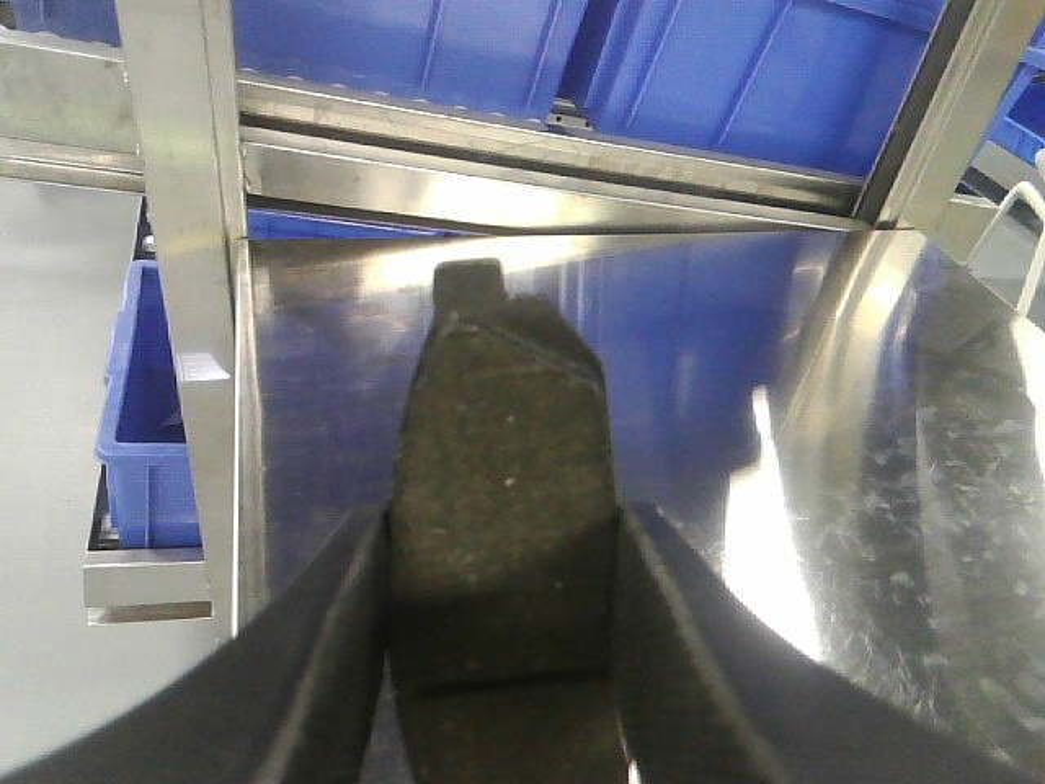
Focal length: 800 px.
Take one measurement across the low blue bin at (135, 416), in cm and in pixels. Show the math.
Actual size ≈ 29.3 cm
Opposite edges: (119, 313), (157, 547)
Size in the image = √((157 − 119)² + (547 − 313)²) = 237 px
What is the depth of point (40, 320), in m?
1.778
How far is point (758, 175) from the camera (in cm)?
73.9
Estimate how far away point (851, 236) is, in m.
0.734
